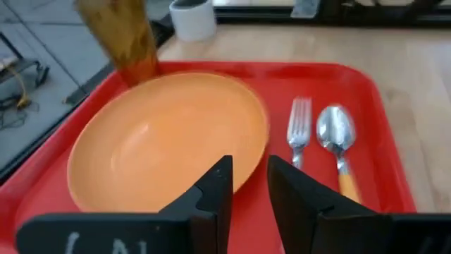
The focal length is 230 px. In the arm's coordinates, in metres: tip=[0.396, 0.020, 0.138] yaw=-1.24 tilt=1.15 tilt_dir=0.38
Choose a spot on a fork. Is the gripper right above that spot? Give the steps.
Fork: pixel (299, 130)
Where the gripper would land: below the picture
Offset right in the picture ≈ 0.071 m
Offset up in the picture ≈ 0.147 m
Picture right, in the arm's axes = (cos(yaw), sin(yaw)) = (cos(-1.24), sin(-1.24)) = (0.325, -0.946)
Picture up, in the arm's axes = (-sin(yaw), cos(yaw)) = (0.946, 0.325)
Move = offset right × picture right + offset up × picture up = 0.071 × (0.325, -0.946) + 0.147 × (0.946, 0.325) = (0.162, -0.019) m
Target = tip + move = (0.396, 0.020) + (0.162, -0.019) = (0.558, 0.001) m
Distance to move = √(0.162² + (-0.019)²) = 0.163 m
Lined up (within 0.02 m)? 0.163 ≥ 0.02, so no
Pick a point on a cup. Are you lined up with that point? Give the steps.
Cup: pixel (123, 39)
Where the gripper would land: below the picture
Offset right in the picture ≈ -0.166 m
Offset up in the picture ≈ 0.263 m
Picture right, in the arm's axes = (cos(yaw), sin(yaw)) = (cos(-1.24), sin(-1.24)) = (0.325, -0.946)
Picture up, in the arm's axes = (-sin(yaw), cos(yaw)) = (0.946, 0.325)
Move = offset right × picture right + offset up × picture up = -0.166 × (0.325, -0.946) + 0.263 × (0.946, 0.325) = (0.195, 0.243) m
Target = tip + move = (0.396, 0.020) + (0.195, 0.243) = (0.591, 0.263) m
Distance to move = √(0.195² + 0.243²) = 0.312 m
Lined up (within 0.02 m)? 0.312 ≥ 0.02, so no
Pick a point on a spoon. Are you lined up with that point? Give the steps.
Spoon: pixel (337, 141)
Where the gripper would land: below the picture
Offset right in the picture ≈ 0.108 m
Offset up in the picture ≈ 0.120 m
Picture right, in the arm's axes = (cos(yaw), sin(yaw)) = (cos(-1.24), sin(-1.24)) = (0.325, -0.946)
Picture up, in the arm's axes = (-sin(yaw), cos(yaw)) = (0.946, 0.325)
Move = offset right × picture right + offset up × picture up = 0.108 × (0.325, -0.946) + 0.120 × (0.946, 0.325) = (0.149, -0.063) m
Target = tip + move = (0.396, 0.020) + (0.149, -0.063) = (0.545, -0.043) m
Distance to move = √(0.149² + (-0.063)²) = 0.162 m
Lined up (within 0.02 m)? 0.162 ≥ 0.02, so no
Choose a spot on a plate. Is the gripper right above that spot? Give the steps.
Plate: pixel (169, 141)
Where the gripper would land: below the picture
Offset right in the picture ≈ -0.108 m
Offset up in the picture ≈ 0.156 m
Picture right, in the arm's axes = (cos(yaw), sin(yaw)) = (cos(-1.24), sin(-1.24)) = (0.325, -0.946)
Picture up, in the arm's axes = (-sin(yaw), cos(yaw)) = (0.946, 0.325)
Move = offset right × picture right + offset up × picture up = -0.108 × (0.325, -0.946) + 0.156 × (0.946, 0.325) = (0.112, 0.153) m
Target = tip + move = (0.396, 0.020) + (0.112, 0.153) = (0.508, 0.173) m
Distance to move = √(0.112² + 0.153²) = 0.190 m
Lined up (within 0.02 m)? 0.190 ≥ 0.02, so no
